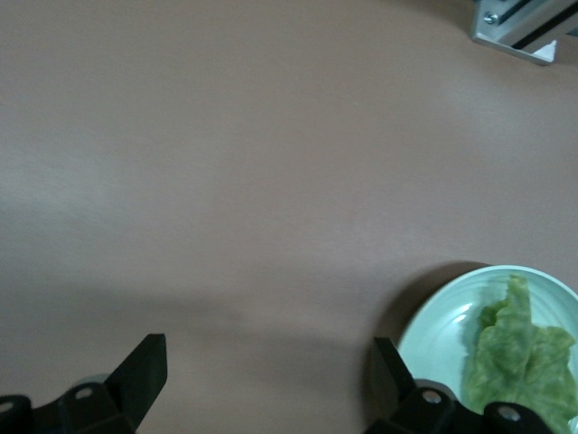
**Question:** If I'm looking through this camera, how far away is point (5,202)? No need to be exact.
**Answer:** 240 millimetres

**Question:** Which object, point (485,51) or point (127,217), has more distance to the camera?
**Answer:** point (485,51)

**Question:** Where along the depth axis is point (158,217), counting from the camera? No need to be exact.
**Answer:** 257 millimetres

**Question:** Range to point (45,117)? No need to be exact.
**Answer:** 248 millimetres

**Question:** If I drew a straight line from point (45,117) to point (127,217), how long would it be? No need to be exact.
**Answer:** 92 millimetres

**Question:** How far from point (158,217) is point (302,85)? No need to be exact.
**Answer:** 154 millimetres

